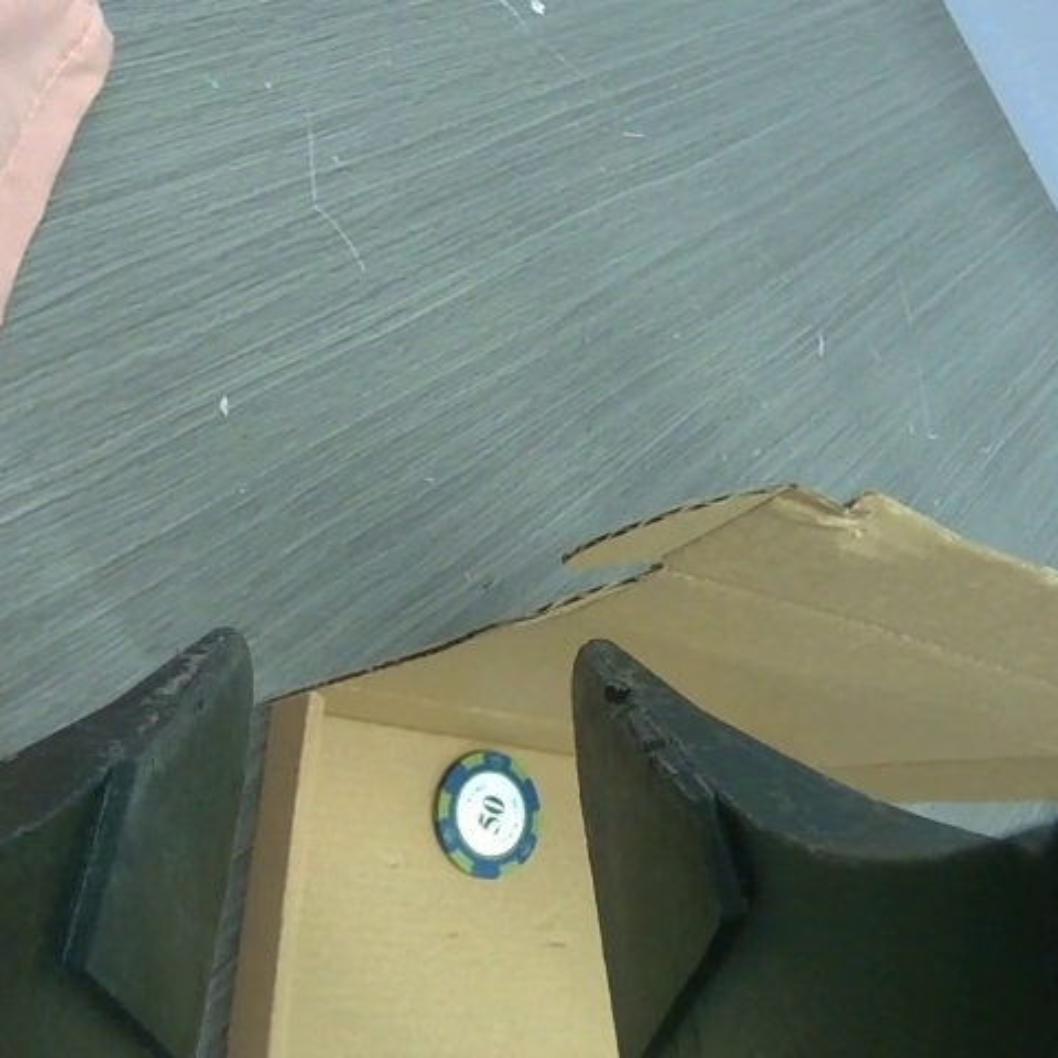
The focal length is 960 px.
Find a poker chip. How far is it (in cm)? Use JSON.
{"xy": [483, 794], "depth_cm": 30.9}
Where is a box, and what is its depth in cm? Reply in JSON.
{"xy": [907, 655], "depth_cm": 19.1}
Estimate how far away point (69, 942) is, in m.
0.071
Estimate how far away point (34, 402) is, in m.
0.272
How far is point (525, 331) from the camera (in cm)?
37.6
